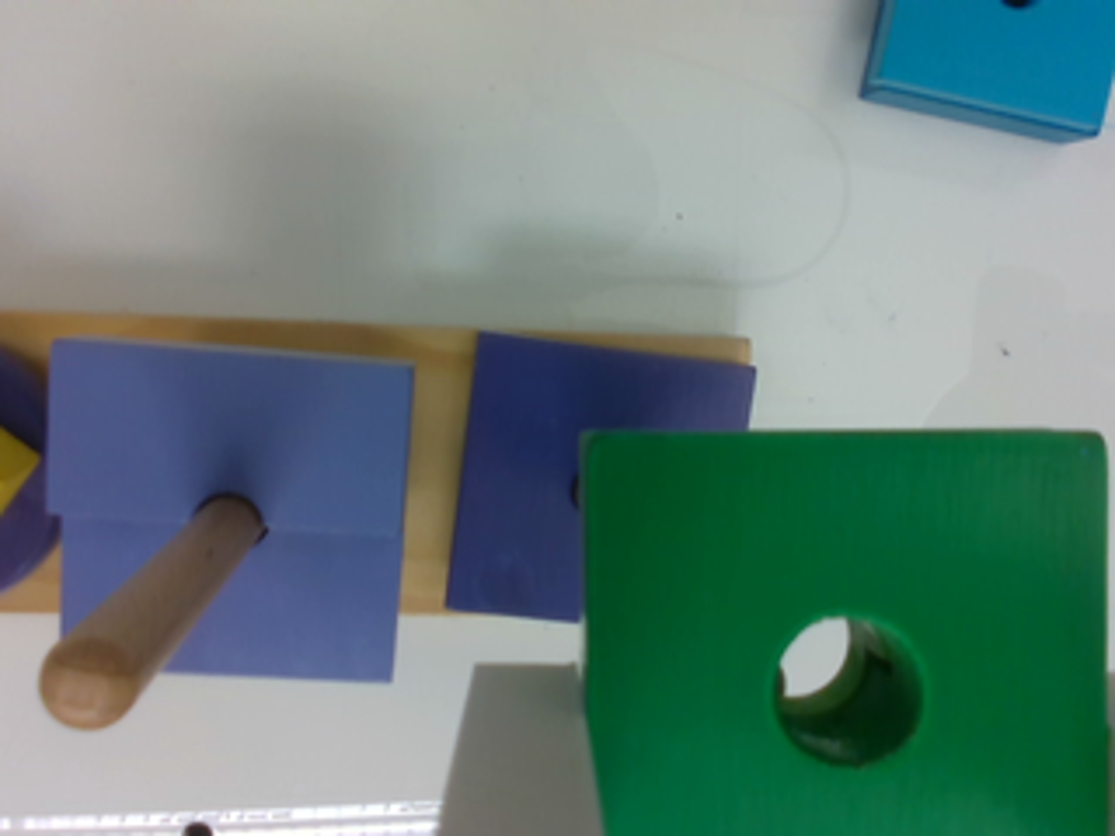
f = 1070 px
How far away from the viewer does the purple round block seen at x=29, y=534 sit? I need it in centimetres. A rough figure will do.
28

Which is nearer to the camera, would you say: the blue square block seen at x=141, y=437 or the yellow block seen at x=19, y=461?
blue square block

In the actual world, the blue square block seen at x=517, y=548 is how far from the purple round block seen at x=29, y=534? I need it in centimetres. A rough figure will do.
13

